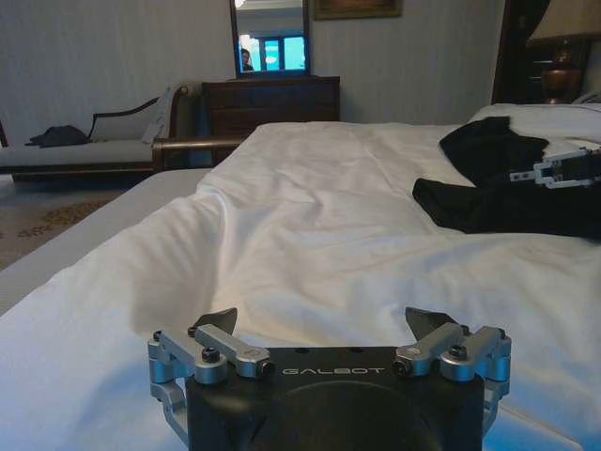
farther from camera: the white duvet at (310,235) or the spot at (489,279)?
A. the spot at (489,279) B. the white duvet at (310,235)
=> B. the white duvet at (310,235)
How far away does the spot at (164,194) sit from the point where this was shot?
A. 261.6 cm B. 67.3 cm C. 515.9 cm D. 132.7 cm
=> D. 132.7 cm
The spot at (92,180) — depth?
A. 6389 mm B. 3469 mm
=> B. 3469 mm
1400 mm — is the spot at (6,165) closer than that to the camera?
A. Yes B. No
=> B. No
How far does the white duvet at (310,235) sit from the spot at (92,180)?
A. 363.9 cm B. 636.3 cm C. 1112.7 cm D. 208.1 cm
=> A. 363.9 cm
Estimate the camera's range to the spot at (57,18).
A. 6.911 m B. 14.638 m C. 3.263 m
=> C. 3.263 m
